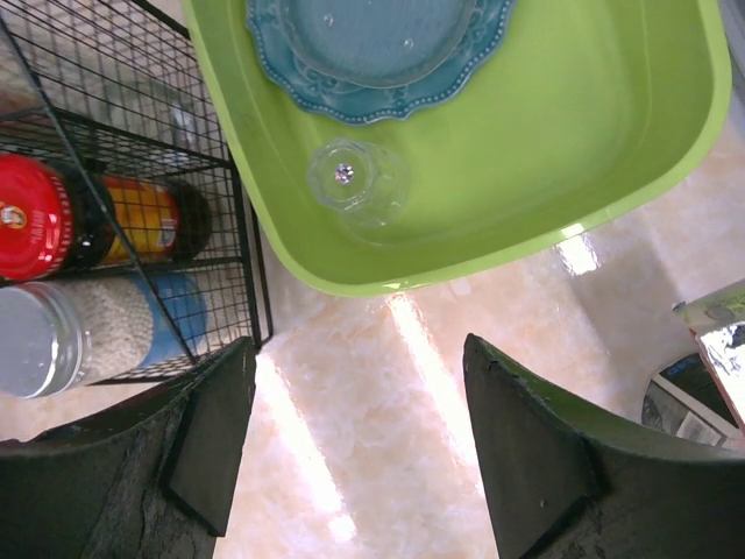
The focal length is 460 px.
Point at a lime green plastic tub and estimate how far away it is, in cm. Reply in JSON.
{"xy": [598, 104], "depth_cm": 31.1}
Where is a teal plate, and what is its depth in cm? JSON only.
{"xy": [350, 104], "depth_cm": 33.5}
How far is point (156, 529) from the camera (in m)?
0.08
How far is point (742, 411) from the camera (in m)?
0.18
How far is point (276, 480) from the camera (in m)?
0.41
